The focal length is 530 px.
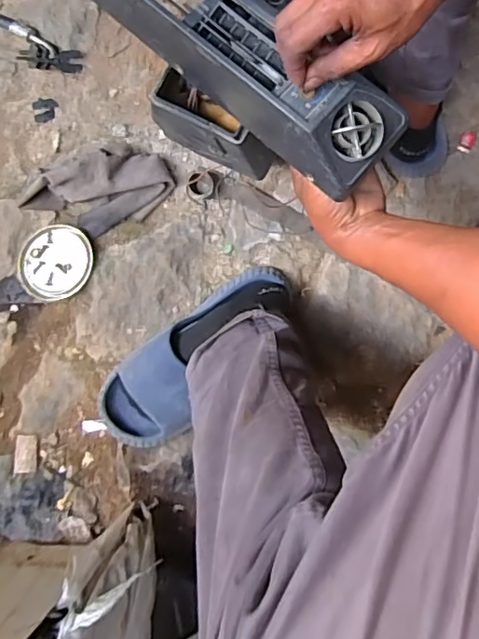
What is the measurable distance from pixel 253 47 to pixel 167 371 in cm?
41.5

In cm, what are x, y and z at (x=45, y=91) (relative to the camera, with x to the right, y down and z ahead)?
(-30.6, -36.2, 79.3)

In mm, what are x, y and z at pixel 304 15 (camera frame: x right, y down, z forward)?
(45, -212, 327)

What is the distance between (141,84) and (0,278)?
0.352m

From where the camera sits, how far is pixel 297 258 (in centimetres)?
76.4

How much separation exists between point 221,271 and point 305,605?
0.494 metres

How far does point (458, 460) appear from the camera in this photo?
35.7 cm

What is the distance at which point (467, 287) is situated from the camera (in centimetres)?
36.0

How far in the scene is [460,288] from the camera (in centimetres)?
36.5

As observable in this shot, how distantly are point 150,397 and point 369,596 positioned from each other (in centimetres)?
43.9

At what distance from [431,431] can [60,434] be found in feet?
1.870

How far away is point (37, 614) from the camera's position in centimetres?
67.1

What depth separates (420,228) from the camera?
0.420 metres

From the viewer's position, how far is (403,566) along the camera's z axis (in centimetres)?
32.9

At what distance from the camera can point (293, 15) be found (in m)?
0.341

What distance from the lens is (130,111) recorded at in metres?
0.791

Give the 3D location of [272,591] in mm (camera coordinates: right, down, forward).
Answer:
(21, 138, 349)

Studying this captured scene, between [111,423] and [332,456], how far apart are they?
379 millimetres
